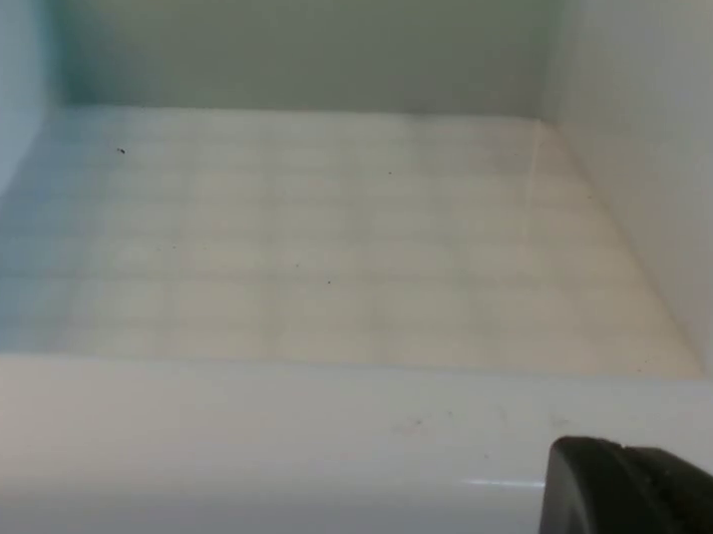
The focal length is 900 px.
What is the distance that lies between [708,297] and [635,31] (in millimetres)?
167

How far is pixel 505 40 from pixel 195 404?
1.664ft

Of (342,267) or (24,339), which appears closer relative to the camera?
(24,339)

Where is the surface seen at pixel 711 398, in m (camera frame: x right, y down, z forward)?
(0.054, 0.020, 0.145)

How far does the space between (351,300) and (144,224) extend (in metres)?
0.123

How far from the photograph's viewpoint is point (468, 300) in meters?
0.430

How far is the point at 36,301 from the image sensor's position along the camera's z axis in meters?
0.402

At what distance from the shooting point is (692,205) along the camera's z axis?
1.391 ft

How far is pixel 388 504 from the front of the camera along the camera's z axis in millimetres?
127

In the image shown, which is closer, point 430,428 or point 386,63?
point 430,428

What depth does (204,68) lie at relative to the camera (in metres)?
0.592

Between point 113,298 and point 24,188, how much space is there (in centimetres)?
12.4

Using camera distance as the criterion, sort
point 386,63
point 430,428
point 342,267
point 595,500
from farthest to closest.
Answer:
point 386,63
point 342,267
point 430,428
point 595,500

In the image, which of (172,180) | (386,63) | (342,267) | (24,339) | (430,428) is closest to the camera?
(430,428)

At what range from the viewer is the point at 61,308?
0.399 meters

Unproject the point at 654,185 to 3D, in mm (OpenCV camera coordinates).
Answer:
(146, -40, 464)

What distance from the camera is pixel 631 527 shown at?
9.6 centimetres

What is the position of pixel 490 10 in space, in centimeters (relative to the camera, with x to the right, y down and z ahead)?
(8.5, -16.3, 58.8)

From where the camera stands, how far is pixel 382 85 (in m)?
0.607

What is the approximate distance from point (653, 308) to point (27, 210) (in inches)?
12.52

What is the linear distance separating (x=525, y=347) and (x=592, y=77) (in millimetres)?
220

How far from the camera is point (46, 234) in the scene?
0.452 metres

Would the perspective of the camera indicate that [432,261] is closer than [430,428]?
No
